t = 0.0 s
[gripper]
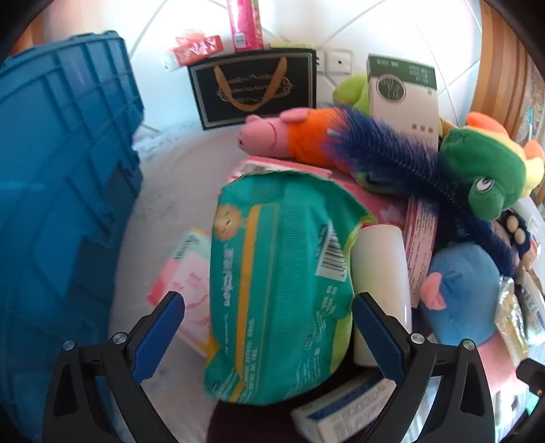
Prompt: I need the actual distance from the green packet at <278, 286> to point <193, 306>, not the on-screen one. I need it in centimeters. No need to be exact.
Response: 7 cm

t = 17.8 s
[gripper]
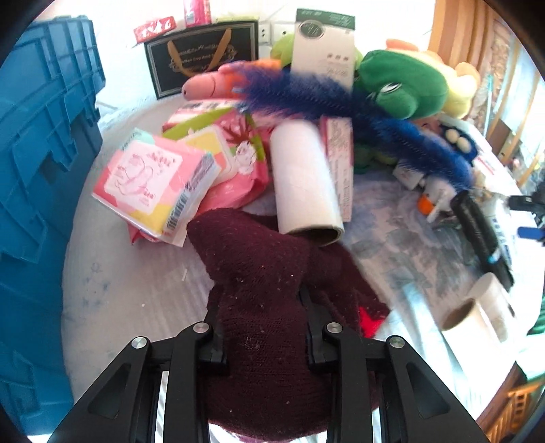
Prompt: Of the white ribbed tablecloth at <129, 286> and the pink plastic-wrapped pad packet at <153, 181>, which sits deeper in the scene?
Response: the white ribbed tablecloth

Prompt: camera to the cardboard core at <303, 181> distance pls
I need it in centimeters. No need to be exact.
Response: 14 cm

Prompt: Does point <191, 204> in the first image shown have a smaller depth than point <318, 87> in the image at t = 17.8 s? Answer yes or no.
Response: no

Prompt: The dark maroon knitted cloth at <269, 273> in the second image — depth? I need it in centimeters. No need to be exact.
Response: 9 cm

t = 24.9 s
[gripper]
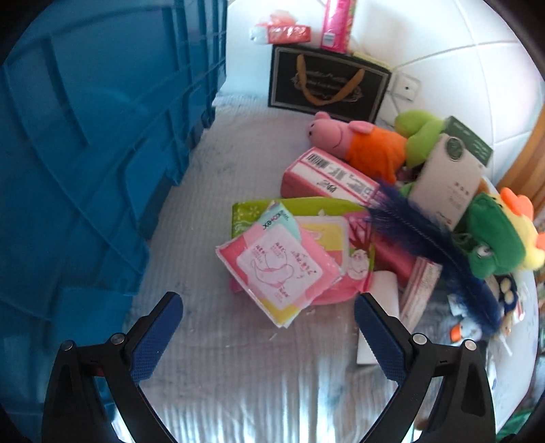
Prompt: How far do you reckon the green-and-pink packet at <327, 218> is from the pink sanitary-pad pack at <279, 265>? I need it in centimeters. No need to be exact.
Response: 8 cm

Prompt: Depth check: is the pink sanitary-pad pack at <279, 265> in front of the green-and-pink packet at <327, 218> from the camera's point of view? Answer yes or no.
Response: yes

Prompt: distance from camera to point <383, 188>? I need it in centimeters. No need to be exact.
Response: 18 cm

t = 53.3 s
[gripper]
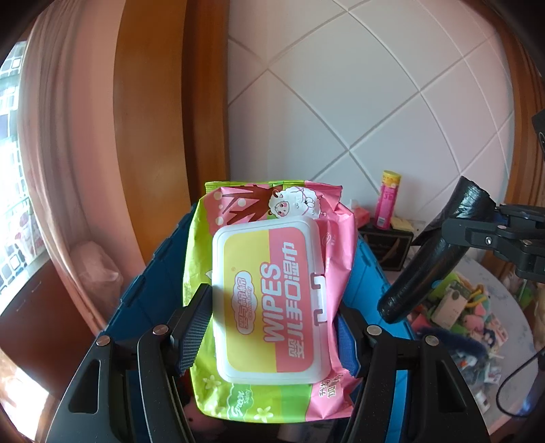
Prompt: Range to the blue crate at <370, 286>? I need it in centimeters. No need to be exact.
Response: 32 cm

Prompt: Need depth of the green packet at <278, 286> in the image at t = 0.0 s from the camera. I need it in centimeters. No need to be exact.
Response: 9 cm

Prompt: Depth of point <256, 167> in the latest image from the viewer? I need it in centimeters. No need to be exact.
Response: 75 cm

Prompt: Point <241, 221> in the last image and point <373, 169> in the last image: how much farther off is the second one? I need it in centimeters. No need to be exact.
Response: 58 cm

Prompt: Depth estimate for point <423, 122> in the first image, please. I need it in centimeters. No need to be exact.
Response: 14 cm

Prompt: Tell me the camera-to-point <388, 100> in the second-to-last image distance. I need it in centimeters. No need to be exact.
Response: 47 cm

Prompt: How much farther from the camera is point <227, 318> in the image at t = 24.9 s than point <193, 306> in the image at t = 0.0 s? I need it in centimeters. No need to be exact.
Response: 9 cm

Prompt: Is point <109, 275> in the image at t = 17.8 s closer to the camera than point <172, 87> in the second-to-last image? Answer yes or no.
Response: no

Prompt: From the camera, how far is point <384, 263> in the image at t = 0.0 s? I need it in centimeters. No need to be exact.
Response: 13 cm

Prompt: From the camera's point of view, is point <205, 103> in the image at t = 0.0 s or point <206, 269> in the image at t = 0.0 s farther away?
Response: point <205, 103> in the image at t = 0.0 s

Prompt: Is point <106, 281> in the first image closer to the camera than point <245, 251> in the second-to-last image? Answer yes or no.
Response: no

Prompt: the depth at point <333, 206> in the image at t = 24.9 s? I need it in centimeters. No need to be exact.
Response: 22 cm

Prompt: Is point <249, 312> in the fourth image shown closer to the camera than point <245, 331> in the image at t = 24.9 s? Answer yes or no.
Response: yes

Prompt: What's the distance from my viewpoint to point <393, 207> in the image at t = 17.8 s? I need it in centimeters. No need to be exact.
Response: 21 cm

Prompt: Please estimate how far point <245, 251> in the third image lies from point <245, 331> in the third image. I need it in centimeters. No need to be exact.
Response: 10 cm

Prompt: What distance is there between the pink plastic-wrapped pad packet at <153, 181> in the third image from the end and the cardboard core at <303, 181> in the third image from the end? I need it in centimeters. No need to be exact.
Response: 10 cm

